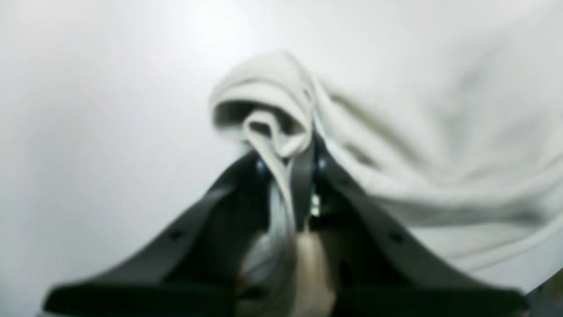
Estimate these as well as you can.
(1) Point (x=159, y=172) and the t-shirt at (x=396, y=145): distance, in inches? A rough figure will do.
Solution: Just about 5 in.
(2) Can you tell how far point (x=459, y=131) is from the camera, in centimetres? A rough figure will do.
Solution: The camera is 14 cm from point (x=459, y=131).
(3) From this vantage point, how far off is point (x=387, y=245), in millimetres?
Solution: Around 61 mm.
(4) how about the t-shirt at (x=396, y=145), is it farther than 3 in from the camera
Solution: Yep
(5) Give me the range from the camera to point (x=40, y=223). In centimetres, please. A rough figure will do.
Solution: About 12 cm.
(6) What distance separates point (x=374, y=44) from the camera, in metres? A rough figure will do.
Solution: That's 0.13 m.
